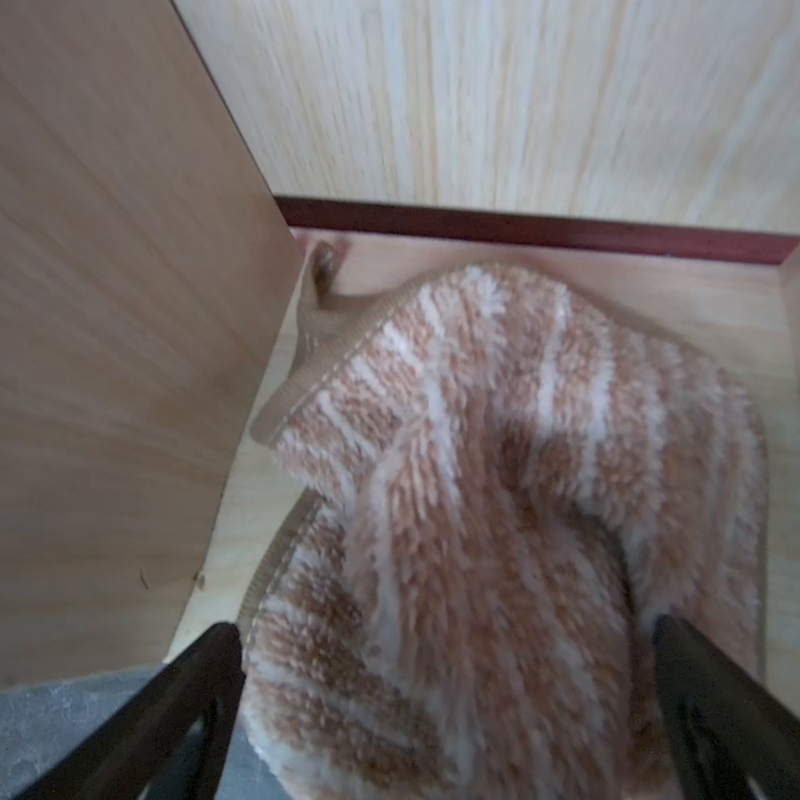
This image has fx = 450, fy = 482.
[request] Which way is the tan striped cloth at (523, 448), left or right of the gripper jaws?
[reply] right
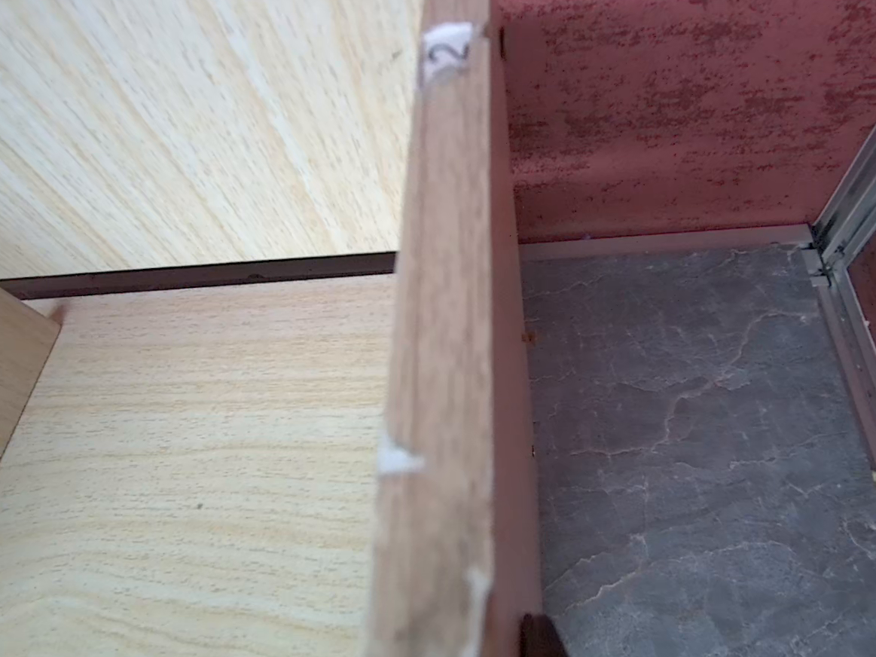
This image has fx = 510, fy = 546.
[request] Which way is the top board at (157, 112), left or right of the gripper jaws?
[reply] left
